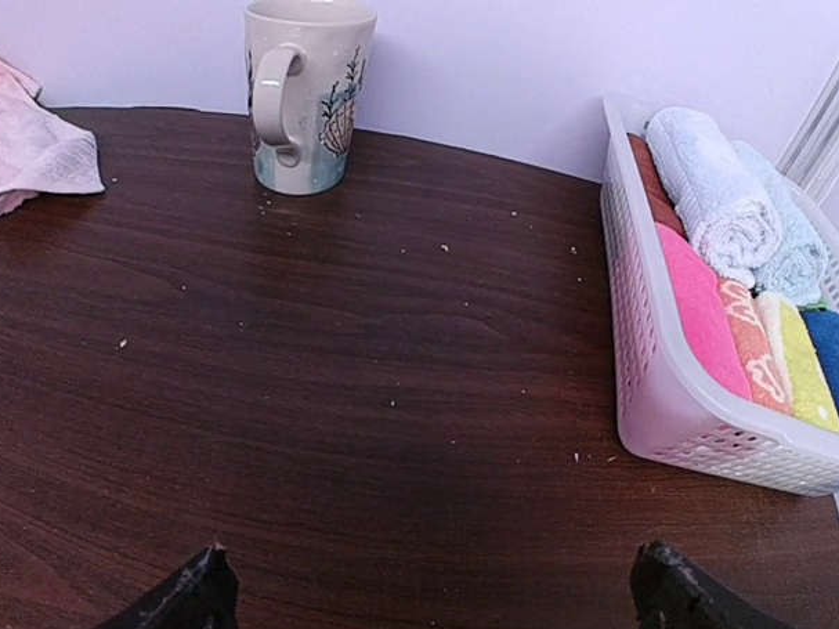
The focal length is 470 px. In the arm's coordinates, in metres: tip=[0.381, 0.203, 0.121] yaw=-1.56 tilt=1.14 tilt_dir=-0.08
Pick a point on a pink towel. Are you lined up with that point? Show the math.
Pink towel: at (702, 314)
Spot straight below the gripper: (388, 623)
Offset right in the image ≈ 0.158 m
Offset up in the image ≈ 0.136 m
Image right, in the arm's axes = (cos(yaw), sin(yaw)) = (cos(-1.56), sin(-1.56)) = (0.011, -1.000)
Image up, in the arm's axes = (-sin(yaw), cos(yaw)) = (1.000, 0.011)
Move = offset right × image right + offset up × image up = 0.158 × (0.011, -1.000) + 0.136 × (1.000, 0.011) = (0.138, -0.157) m
Target = tip + move = (0.381, 0.203) + (0.138, -0.157) = (0.519, 0.046) m
Length of the move = √(0.138² + (-0.157)²) = 0.209 m
Lined up (within 0.02 m)? 0.209 ≥ 0.02, so no
